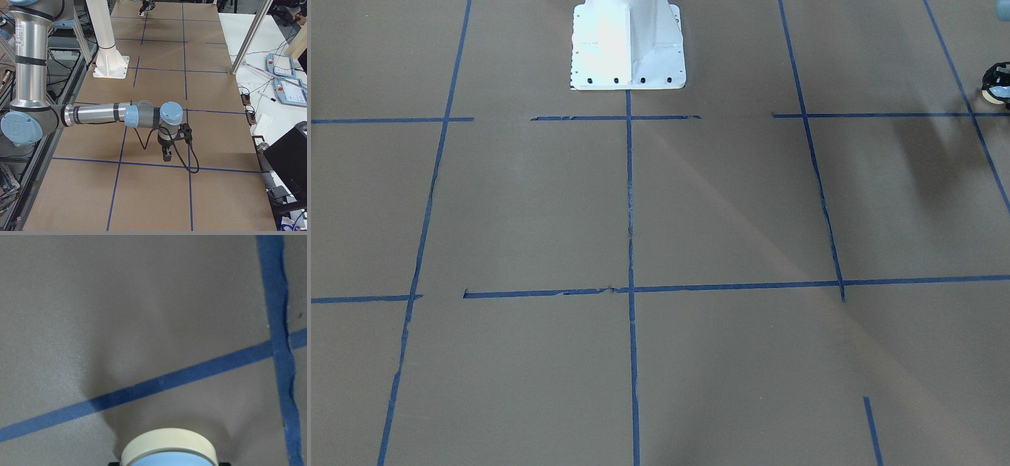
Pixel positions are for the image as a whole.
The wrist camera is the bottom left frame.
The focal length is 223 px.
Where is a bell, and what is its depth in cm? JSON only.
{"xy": [168, 450], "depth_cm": 12.9}
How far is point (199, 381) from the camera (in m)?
0.13
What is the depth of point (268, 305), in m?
0.11
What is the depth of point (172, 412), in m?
0.14
